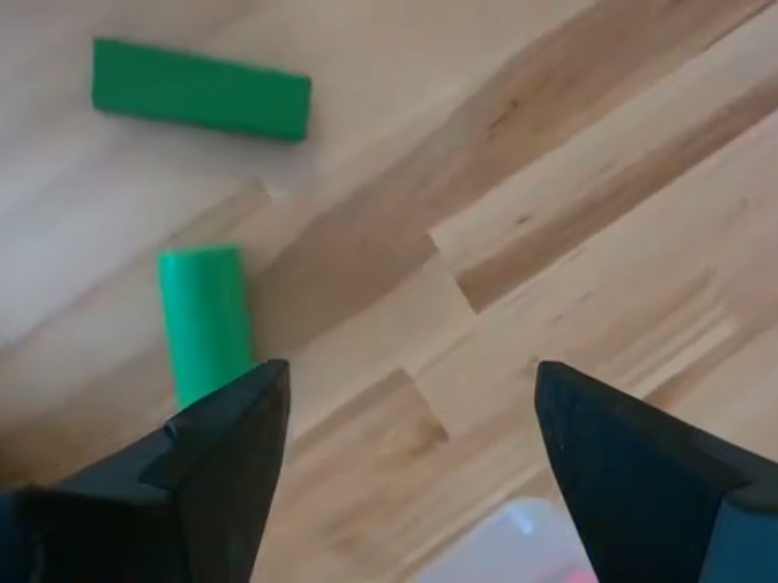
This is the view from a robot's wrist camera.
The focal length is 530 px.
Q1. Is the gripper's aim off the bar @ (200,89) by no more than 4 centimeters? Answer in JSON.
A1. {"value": false}

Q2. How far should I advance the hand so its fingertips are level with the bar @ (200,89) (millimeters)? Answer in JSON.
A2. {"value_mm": 102}

